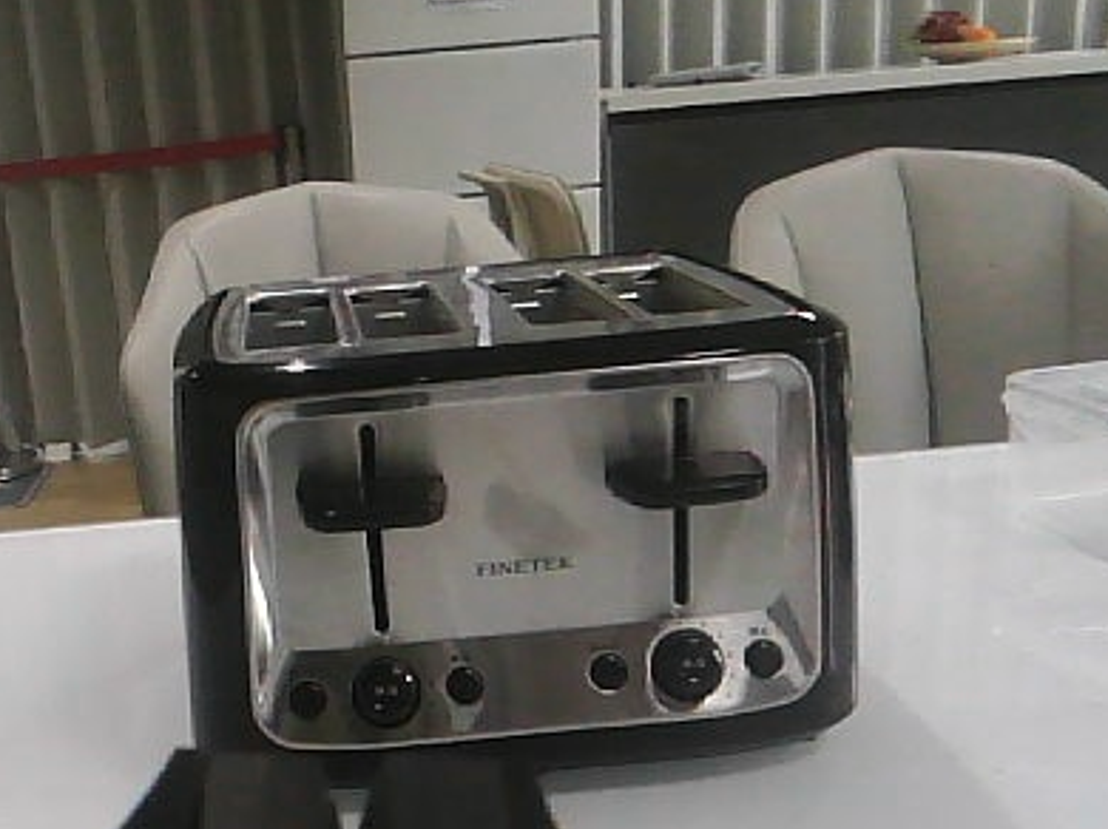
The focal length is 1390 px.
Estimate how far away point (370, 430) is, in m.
0.50
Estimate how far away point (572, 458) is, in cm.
50.9
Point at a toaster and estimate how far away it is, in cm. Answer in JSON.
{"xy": [527, 503], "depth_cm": 51.4}
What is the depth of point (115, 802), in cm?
56.2
